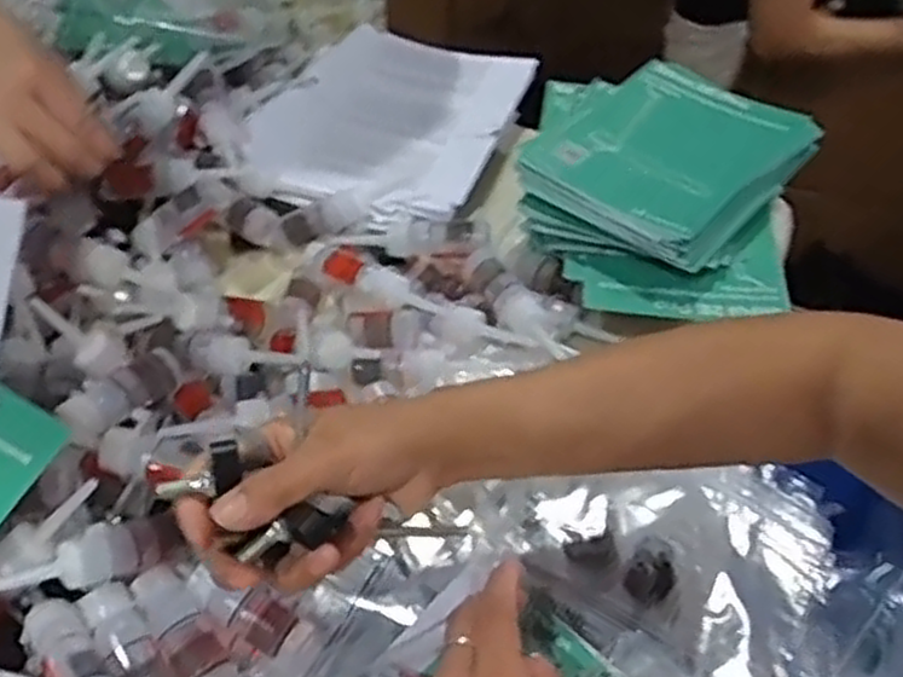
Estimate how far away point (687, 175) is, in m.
0.60
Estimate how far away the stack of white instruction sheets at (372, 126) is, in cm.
73.3
